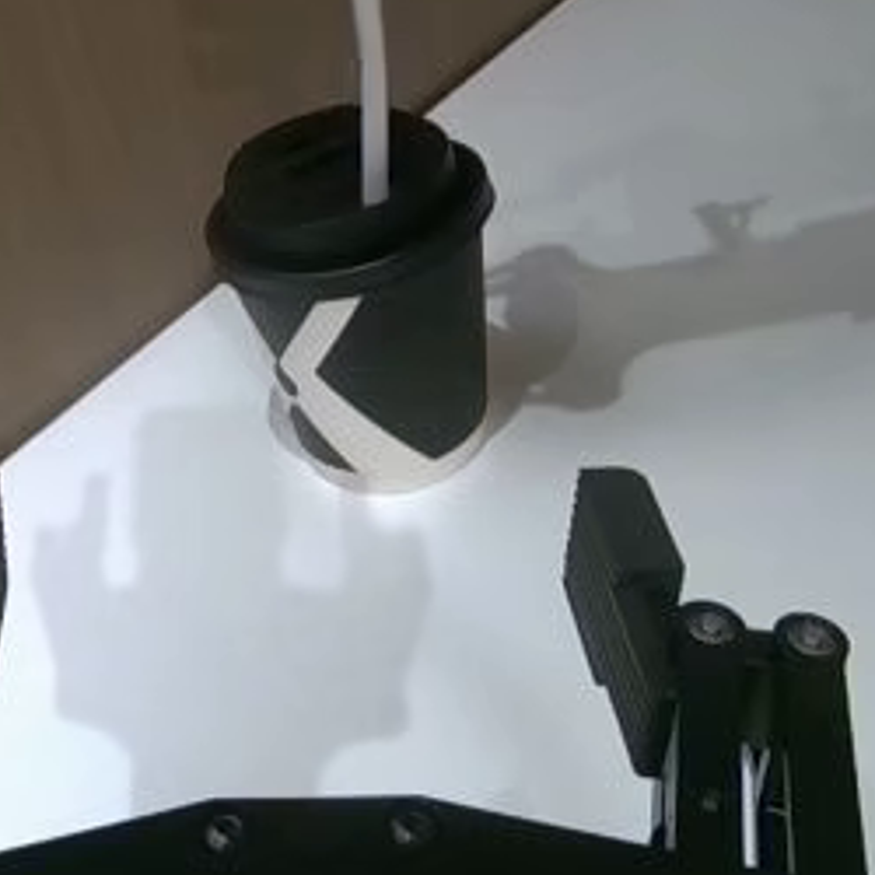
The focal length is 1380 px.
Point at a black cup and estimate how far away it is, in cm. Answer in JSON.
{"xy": [362, 295], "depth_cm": 40.4}
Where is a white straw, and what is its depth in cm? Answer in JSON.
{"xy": [376, 155], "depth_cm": 41.0}
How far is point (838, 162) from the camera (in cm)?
56.3
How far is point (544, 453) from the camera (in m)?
0.457
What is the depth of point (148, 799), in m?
0.376
